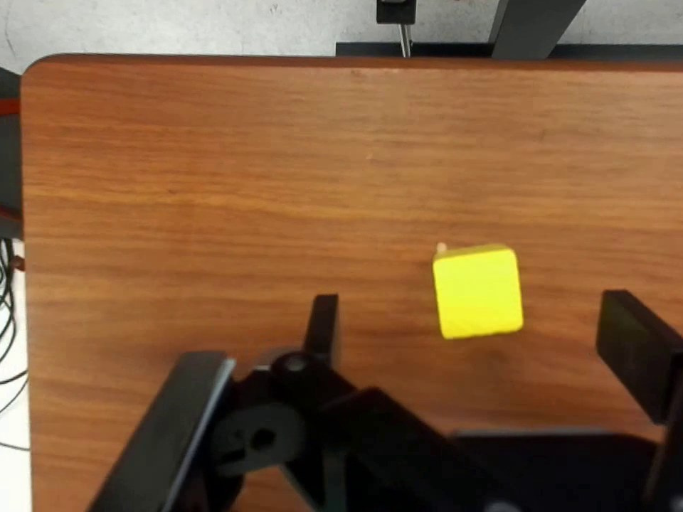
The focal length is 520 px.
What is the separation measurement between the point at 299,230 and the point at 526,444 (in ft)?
0.492

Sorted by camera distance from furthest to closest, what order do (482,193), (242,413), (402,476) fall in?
1. (482,193)
2. (242,413)
3. (402,476)

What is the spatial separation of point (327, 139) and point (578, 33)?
2.584 ft

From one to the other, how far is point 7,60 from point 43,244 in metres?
1.055

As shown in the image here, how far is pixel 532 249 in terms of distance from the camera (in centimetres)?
20.6

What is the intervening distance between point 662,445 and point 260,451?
0.080 meters

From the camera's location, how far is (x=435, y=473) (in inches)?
2.99

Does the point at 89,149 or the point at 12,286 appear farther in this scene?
the point at 12,286

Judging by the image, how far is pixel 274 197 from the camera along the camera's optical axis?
0.227m

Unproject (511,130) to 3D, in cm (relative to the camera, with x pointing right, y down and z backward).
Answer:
(6.8, -5.1, -20.5)

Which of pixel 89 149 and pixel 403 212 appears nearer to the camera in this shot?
pixel 403 212

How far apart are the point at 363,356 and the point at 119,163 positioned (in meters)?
0.137

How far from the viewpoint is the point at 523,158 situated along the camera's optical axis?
0.671ft

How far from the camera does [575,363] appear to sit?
20.5 centimetres

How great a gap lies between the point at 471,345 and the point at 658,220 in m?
0.089

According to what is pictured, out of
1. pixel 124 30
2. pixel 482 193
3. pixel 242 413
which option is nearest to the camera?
pixel 242 413

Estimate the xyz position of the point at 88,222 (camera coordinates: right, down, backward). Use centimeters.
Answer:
(-11.3, -1.5, -24.5)

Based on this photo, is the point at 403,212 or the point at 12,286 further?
the point at 12,286

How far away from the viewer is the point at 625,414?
203mm

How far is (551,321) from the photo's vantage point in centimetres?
20.6

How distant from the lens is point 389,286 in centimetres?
21.9

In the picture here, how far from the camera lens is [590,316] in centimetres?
20.3

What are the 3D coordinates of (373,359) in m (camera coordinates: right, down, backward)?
(0.014, 0.044, -0.223)
